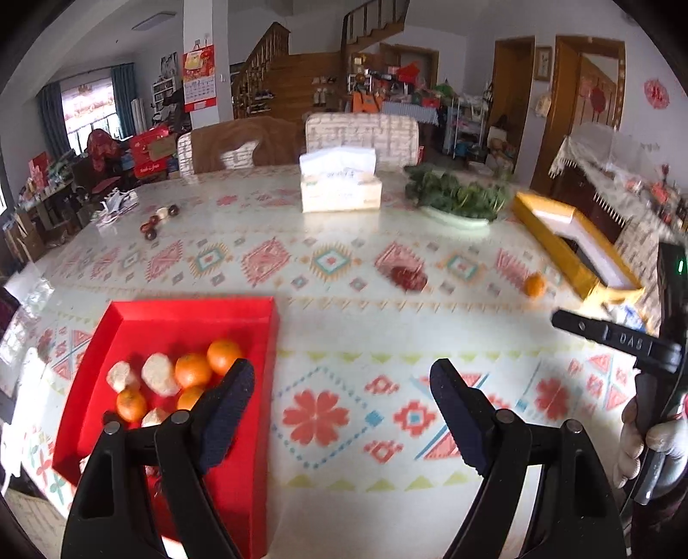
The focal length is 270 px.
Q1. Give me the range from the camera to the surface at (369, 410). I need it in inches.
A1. The surface at (369, 410) appears at a camera distance of 8.2 inches.

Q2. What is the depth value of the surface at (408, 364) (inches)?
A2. Looking through the camera, the surface at (408, 364) is about 9.5 inches away.

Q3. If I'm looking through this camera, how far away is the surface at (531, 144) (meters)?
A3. The estimated depth of the surface at (531, 144) from the camera is 2.056 meters.

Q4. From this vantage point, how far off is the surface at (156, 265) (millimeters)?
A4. The distance between the lens and the surface at (156, 265) is 350 millimeters.

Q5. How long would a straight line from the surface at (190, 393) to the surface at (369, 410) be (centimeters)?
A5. A string stretched from the surface at (190, 393) to the surface at (369, 410) would measure 15.1 centimeters.

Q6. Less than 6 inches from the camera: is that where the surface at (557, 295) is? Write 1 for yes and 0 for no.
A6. 0

